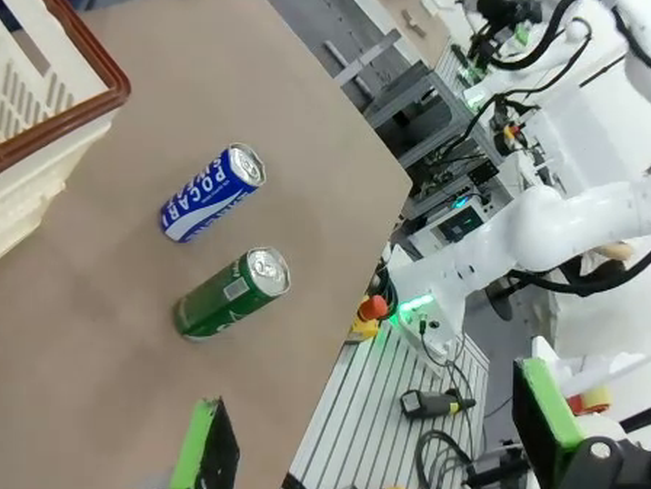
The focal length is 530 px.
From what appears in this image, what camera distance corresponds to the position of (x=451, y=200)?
2.477 meters

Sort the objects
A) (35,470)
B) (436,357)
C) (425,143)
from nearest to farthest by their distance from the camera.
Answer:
(35,470), (436,357), (425,143)

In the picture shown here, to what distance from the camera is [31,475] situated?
325 mm

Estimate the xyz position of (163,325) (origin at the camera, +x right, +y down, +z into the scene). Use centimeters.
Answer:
(-15.4, 7.7, 48.3)

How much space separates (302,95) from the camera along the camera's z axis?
870 millimetres

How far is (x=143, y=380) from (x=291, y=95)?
548mm

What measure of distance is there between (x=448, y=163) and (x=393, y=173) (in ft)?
4.800

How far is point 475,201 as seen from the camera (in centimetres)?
240.5

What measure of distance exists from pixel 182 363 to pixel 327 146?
1.603 feet

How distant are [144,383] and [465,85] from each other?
2083 millimetres

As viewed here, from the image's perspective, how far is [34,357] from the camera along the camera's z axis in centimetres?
37.0

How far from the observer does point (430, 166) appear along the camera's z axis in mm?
2399

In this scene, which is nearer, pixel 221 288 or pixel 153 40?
pixel 221 288

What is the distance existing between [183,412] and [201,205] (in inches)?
7.70

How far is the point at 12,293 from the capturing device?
1.241 ft

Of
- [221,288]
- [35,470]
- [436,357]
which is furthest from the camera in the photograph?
[436,357]

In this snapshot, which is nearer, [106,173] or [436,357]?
[106,173]

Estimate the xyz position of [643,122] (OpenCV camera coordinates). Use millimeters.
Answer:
(2151, -817, 3069)

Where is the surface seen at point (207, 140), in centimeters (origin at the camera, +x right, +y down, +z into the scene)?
(-15.0, -13.0, 64.5)

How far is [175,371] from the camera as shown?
1.536 feet

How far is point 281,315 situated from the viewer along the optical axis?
23.97 inches

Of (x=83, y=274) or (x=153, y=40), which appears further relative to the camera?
(x=153, y=40)

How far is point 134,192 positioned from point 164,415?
23.0 cm
